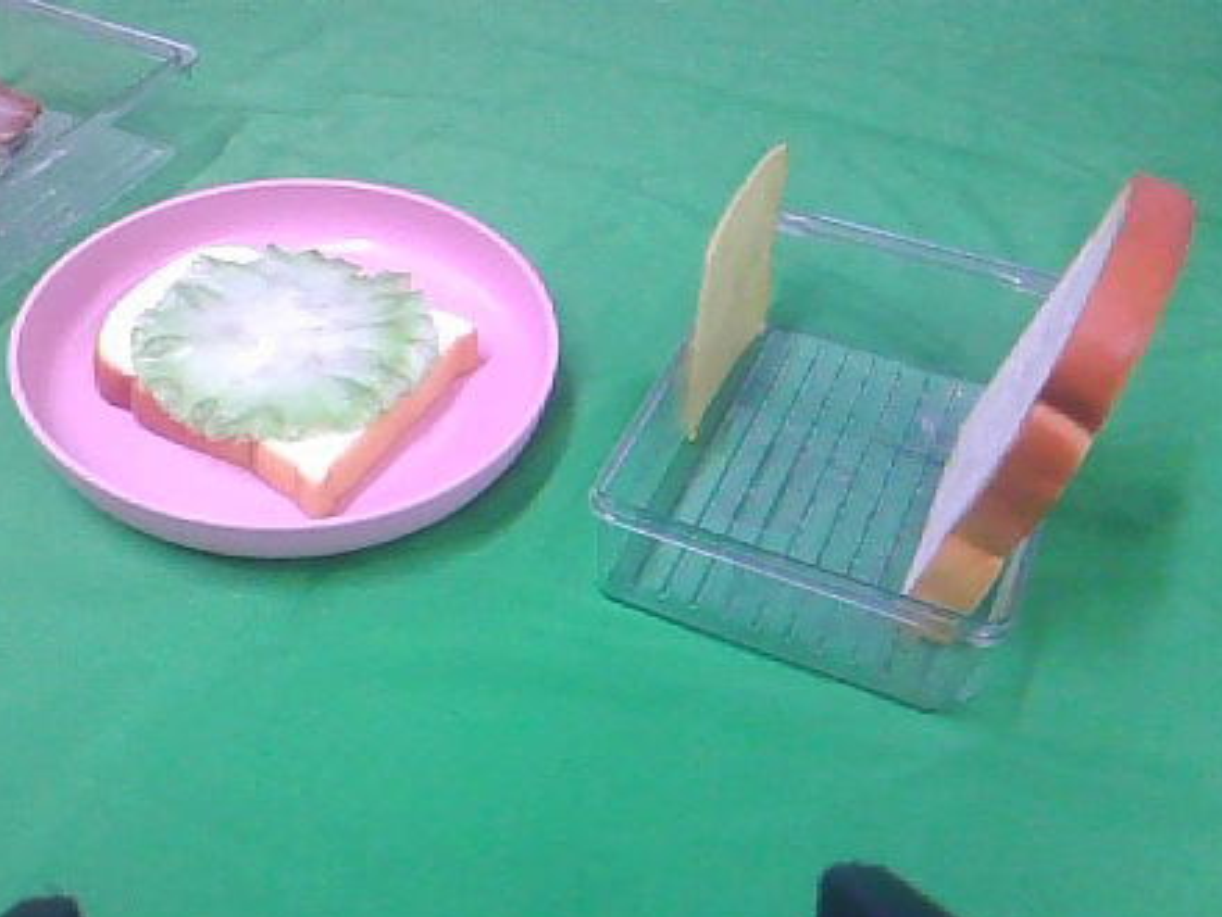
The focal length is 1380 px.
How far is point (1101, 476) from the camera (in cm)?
51.4
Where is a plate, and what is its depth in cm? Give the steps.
Location: (176, 493)
Endpoints: (9, 368), (554, 368)
Apparent span = 554 - 9 = 545 px
Real span ~ 20.0 cm
Depth = focal length * real span / apparent span = 1380 * 20.0 / 545 = 50.6 cm
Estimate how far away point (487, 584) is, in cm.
47.6
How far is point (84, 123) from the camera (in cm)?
64.4
